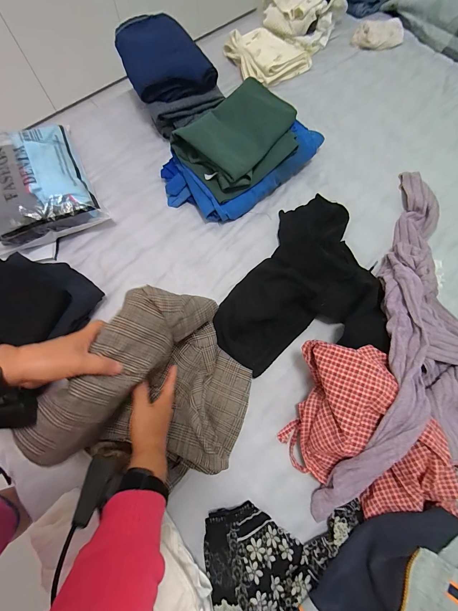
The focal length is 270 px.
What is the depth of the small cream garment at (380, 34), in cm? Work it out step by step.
Opposite edges: (352, 37), (404, 34)
Real span ≈ 16.9 cm
Span in the image = √((404 - 352)² + (37 - 34)²) = 52 px
Distance from the camera = focal length × real span / span in the image = 270 × 16.9 / 52 = 87.8 cm
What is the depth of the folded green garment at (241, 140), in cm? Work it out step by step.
Opposite edges: (194, 173), (290, 104)
Real span ≈ 27.3 cm
Span in the image = √((290 - 194)² + (173 - 104)²) = 118 px
Distance from the camera = focal length × real span / span in the image = 270 × 27.3 / 118 = 62.5 cm
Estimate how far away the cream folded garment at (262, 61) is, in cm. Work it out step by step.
Opposite edges: (229, 32), (305, 72)
Real span ≈ 25.7 cm
Span in the image = √((305 - 229)² + (72 - 32)²) = 86 px
Distance from the camera = focal length × real span / span in the image = 270 × 25.7 / 86 = 80.7 cm
